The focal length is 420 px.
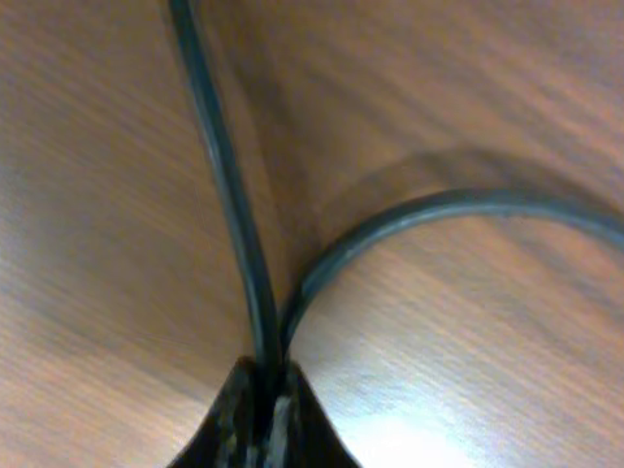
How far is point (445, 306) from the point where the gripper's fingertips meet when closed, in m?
0.044

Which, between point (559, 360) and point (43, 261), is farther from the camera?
point (559, 360)

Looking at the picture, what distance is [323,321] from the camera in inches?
3.84

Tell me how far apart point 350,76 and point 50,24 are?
0.205 ft

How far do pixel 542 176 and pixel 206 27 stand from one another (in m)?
0.080

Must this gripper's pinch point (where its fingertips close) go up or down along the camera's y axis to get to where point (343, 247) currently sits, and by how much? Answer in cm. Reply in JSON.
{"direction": "up", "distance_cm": 3.1}

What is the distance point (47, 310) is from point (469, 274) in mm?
96

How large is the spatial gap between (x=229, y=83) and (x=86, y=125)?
3.1cm

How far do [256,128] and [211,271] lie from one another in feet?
0.107

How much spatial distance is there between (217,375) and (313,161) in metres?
0.053

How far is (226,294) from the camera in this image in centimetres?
9.3

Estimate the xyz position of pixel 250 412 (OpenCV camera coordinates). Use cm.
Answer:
(-1.1, 3.0, 7.1)

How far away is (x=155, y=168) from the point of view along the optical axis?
87mm

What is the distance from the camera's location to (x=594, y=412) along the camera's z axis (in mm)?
111

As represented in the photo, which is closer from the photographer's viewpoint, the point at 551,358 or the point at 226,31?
the point at 226,31

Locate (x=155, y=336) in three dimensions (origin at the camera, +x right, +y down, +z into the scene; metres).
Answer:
(-0.036, 0.023, 0.093)

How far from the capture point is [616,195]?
0.102 metres

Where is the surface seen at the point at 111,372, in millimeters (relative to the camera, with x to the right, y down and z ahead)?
(-46, 32, 93)

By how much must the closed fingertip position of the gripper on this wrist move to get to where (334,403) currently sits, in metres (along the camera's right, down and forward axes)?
(0.014, 0.006, 0.006)

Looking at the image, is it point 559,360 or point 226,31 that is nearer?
point 226,31

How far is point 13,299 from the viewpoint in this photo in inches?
3.43

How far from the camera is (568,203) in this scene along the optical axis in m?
0.100

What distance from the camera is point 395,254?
0.097 metres

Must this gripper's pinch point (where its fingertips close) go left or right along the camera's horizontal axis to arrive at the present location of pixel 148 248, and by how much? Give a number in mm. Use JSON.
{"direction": "left", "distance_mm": 27}

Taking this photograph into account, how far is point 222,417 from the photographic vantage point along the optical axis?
0.066 m
